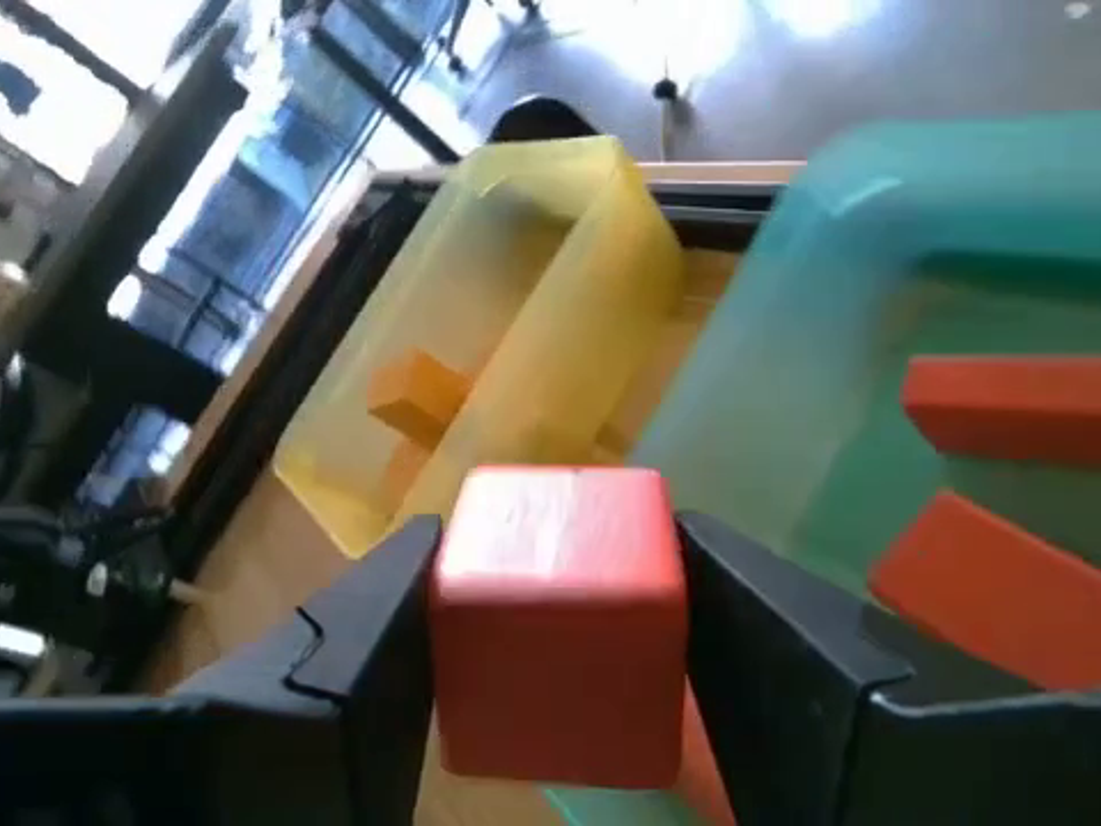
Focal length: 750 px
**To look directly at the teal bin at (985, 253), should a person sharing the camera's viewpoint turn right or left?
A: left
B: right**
B

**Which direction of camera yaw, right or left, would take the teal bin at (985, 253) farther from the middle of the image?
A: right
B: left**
B

